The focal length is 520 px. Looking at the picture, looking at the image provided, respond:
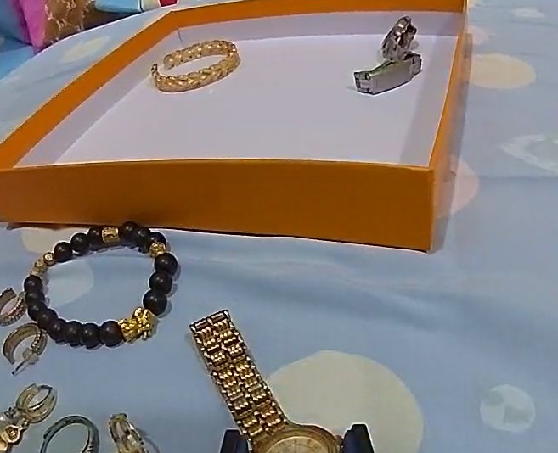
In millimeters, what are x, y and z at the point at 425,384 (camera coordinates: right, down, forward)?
(38, 40, 128)

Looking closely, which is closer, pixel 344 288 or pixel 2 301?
pixel 344 288

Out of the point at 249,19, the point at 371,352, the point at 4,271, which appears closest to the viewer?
the point at 371,352

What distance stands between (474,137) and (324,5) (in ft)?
0.533

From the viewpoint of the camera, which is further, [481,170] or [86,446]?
[481,170]

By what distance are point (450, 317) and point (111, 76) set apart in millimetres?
259

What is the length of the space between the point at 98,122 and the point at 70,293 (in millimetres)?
148

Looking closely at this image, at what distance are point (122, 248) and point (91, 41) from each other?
358 millimetres

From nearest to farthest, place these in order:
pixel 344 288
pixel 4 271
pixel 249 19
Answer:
pixel 344 288, pixel 4 271, pixel 249 19

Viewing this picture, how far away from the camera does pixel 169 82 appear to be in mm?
310

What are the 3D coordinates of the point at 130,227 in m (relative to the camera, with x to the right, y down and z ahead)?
(-0.058, -0.001, 0.200)

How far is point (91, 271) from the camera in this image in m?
0.195

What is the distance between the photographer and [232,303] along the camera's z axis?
166 mm

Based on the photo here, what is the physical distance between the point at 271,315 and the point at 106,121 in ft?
0.655

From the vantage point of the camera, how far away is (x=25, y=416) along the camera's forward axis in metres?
0.148

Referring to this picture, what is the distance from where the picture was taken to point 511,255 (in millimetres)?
156

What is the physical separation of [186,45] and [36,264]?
229 mm

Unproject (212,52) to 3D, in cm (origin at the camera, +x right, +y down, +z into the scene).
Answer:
(-4.5, -11.9, 34.2)

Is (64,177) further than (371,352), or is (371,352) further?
(64,177)

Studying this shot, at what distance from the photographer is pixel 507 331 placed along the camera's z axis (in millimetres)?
135

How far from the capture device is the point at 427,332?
0.141 meters

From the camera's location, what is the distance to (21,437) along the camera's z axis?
0.142m

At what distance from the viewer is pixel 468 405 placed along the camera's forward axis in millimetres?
120
